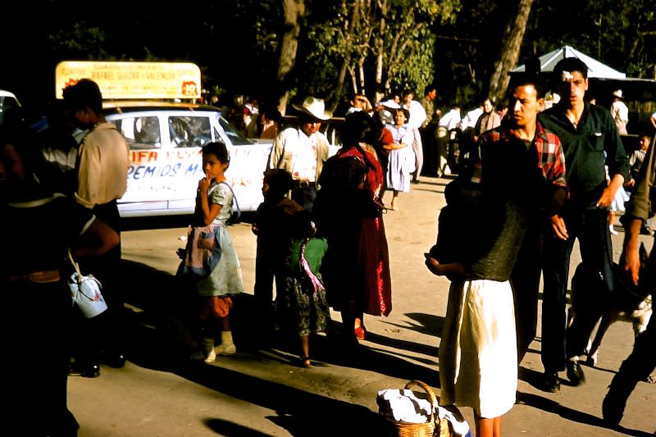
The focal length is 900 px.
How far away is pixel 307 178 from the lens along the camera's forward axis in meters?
9.20

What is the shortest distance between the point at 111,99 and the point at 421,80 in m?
16.2

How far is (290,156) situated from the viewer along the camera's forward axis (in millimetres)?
8914

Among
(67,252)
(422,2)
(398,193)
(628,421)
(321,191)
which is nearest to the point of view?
(67,252)

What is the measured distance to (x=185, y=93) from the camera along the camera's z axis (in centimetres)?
1311

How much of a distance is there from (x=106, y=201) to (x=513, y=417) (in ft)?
10.1

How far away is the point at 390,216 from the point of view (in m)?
14.2

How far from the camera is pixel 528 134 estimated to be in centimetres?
568

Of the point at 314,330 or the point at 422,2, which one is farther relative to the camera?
the point at 422,2

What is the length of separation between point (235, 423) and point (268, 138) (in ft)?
35.9

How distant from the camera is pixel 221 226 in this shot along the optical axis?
661 cm

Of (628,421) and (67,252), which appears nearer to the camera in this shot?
(67,252)

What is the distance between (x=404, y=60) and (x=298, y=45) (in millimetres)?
5242

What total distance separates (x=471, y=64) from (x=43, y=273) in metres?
42.0

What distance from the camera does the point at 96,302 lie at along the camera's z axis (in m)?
5.12

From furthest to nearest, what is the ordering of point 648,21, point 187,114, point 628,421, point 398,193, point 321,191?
point 648,21 > point 398,193 > point 187,114 > point 321,191 > point 628,421

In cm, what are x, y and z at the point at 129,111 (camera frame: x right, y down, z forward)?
(-268, -145, 1217)

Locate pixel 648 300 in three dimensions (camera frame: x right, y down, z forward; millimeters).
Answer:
(2279, 584, 6402)

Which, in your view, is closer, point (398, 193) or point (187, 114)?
point (187, 114)

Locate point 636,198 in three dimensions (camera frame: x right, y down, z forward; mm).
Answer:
(1637, -104, 4770)

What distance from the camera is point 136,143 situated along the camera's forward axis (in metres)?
12.2

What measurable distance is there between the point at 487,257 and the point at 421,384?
2.47 feet

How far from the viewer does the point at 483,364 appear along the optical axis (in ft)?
14.7
